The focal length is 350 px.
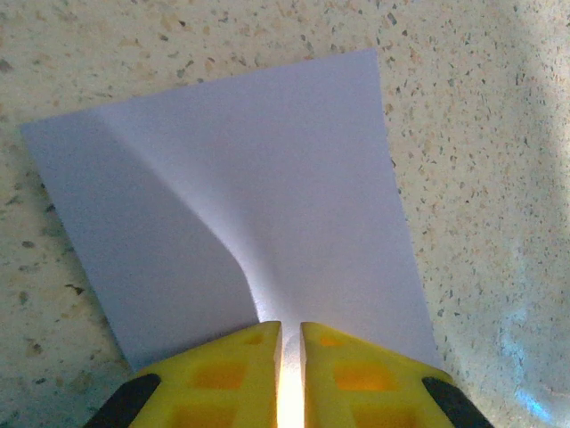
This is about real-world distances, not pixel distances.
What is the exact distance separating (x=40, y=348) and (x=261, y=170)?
5.8 cm

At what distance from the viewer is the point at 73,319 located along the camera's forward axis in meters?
0.069

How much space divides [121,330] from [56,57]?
2.24 inches

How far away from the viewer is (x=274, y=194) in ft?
0.288

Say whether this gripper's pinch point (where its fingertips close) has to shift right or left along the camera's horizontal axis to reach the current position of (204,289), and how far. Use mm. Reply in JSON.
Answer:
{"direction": "left", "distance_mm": 20}

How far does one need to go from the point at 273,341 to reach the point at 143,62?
6.9 cm

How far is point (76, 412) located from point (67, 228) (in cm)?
3.7

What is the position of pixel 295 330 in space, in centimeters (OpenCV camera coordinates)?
(0.3, 3.2, 9.6)

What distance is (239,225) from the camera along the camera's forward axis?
0.083m

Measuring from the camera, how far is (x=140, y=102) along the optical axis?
2.92 inches

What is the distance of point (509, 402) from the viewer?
17.2 cm

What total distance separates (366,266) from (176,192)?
6.3cm

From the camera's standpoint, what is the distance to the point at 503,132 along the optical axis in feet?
0.556

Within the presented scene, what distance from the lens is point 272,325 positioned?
8.5 centimetres

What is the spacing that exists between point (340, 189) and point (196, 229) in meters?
0.044

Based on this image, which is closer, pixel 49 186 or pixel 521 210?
pixel 49 186

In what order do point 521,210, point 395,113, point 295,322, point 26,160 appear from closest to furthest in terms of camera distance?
point 26,160 → point 295,322 → point 395,113 → point 521,210

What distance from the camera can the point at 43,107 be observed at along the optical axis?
6.7 centimetres

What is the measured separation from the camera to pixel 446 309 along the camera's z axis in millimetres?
142

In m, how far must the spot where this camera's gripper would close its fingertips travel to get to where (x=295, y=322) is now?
0.005

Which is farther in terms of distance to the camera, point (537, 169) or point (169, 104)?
point (537, 169)

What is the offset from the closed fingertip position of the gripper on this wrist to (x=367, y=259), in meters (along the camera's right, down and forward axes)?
(0.025, -0.020, 0.015)

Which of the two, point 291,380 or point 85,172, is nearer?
point 85,172

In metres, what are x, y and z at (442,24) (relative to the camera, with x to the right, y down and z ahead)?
(0.065, -0.078, 0.141)

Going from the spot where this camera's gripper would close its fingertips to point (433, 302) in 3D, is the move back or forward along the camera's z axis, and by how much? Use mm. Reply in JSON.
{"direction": "forward", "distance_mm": 43}

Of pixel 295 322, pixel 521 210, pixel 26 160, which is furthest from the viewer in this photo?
pixel 521 210

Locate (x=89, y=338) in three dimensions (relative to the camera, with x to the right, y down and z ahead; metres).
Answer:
(-0.040, 0.026, 0.071)
